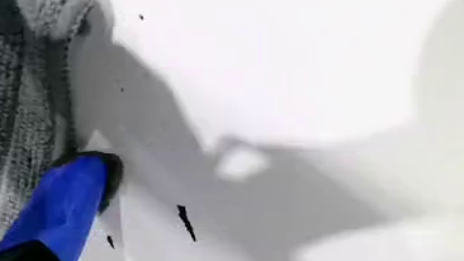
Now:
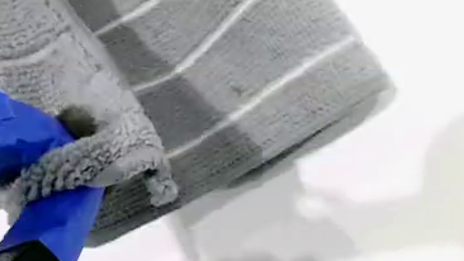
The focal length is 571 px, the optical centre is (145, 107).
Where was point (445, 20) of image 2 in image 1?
out of view
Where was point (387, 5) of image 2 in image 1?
out of view
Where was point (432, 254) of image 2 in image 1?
out of view
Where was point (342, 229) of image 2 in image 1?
out of view
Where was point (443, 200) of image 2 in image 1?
out of view
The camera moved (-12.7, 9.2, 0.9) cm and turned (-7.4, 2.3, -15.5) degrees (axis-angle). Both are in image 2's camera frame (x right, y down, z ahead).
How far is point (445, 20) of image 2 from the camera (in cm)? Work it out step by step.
Match in image 1: out of view, so can't triangulate
Depth by eye: about 16.5 cm
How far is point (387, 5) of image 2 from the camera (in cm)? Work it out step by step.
Match in image 1: out of view, so can't triangulate
Depth by eye: about 17.1 cm
